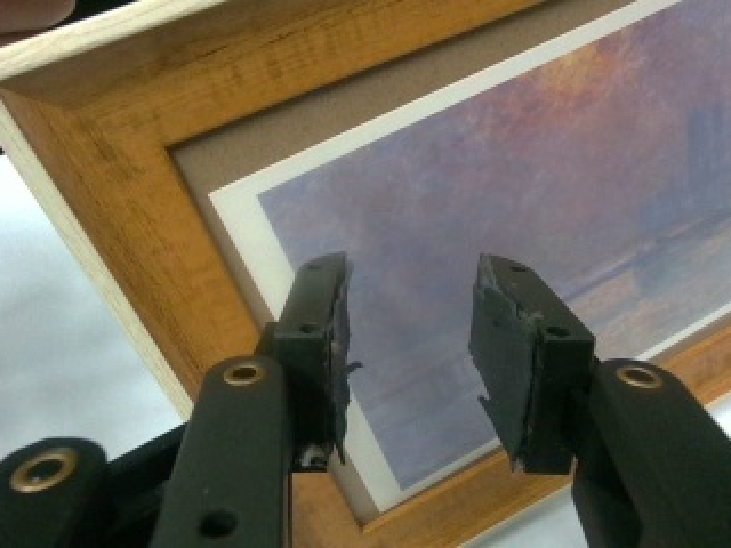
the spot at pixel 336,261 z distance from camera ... 105 millimetres
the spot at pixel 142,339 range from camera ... 97 millimetres
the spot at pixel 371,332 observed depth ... 140 millimetres
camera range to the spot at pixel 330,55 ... 115 millimetres
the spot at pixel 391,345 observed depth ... 147 millimetres
